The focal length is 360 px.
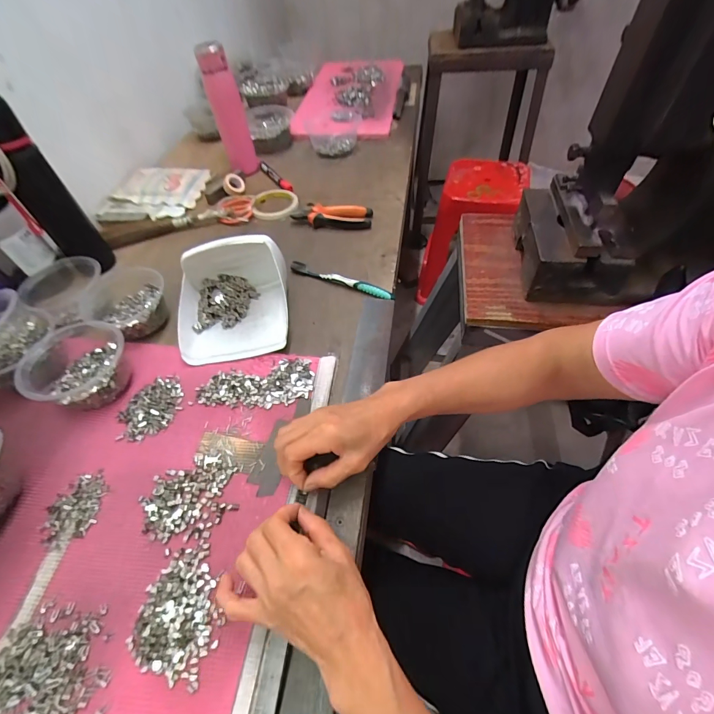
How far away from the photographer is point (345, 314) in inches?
21.31

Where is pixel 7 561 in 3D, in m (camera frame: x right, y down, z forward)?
(-0.344, 0.201, 0.354)

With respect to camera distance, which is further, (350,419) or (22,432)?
(22,432)

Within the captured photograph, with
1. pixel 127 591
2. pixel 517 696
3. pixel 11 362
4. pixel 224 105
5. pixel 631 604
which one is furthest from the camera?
pixel 224 105

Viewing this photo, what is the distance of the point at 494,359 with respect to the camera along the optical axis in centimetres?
40.4

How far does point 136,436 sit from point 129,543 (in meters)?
0.120

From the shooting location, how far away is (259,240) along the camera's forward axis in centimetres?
51.2

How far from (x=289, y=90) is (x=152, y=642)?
1287 millimetres

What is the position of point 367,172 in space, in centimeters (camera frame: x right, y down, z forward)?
(2.1, -38.9, 77.7)

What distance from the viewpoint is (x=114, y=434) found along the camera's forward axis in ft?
1.411

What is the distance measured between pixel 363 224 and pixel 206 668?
0.638 metres

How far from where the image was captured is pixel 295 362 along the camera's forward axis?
47.4 centimetres

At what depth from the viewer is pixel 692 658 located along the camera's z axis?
7.67 inches

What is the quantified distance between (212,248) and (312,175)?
0.481 meters

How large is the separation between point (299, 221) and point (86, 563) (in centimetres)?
58.8

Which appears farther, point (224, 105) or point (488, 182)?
point (488, 182)

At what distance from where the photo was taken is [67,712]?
0.919ft

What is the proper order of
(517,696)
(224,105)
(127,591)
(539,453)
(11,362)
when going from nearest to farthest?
1. (127,591)
2. (517,696)
3. (11,362)
4. (224,105)
5. (539,453)

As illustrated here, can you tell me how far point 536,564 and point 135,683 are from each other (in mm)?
396

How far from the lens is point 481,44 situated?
4.006ft

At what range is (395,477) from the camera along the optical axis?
1.826 ft

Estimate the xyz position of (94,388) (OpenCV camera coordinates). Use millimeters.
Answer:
(-309, 37, 428)

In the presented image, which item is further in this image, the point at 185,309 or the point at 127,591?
the point at 185,309
